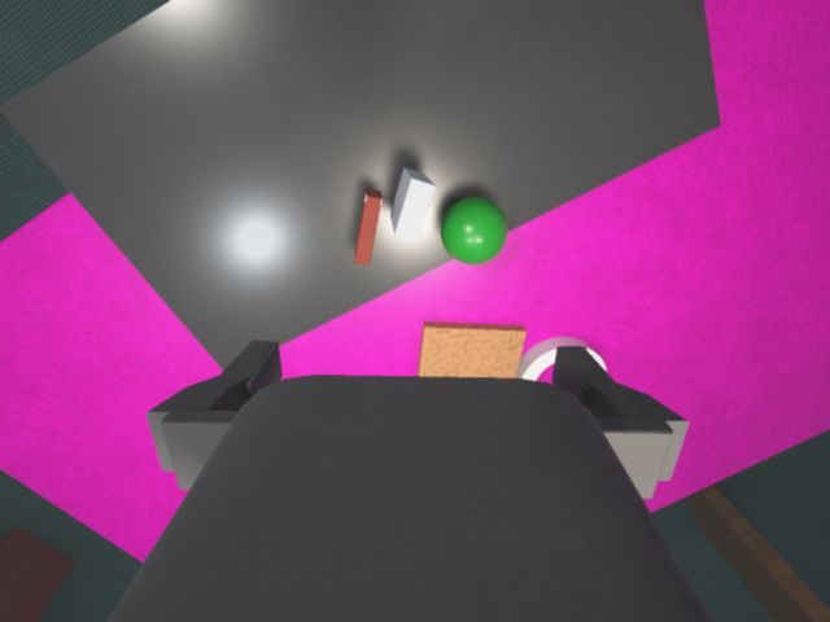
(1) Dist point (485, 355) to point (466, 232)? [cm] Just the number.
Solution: 17.7
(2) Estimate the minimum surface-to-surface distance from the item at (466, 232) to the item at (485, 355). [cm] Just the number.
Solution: 8.7
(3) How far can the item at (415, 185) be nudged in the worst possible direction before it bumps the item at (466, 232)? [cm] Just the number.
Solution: 2.6
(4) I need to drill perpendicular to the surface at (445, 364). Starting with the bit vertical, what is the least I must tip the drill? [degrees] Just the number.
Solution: 0
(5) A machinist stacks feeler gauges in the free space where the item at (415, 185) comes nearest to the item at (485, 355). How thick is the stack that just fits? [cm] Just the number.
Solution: 12.0
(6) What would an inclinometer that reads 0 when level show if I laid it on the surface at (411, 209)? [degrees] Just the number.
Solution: 1
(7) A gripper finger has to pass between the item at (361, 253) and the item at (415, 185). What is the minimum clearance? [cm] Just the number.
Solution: 1.4
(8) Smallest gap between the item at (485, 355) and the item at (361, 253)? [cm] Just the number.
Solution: 10.5
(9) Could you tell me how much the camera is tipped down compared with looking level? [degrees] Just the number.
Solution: 64
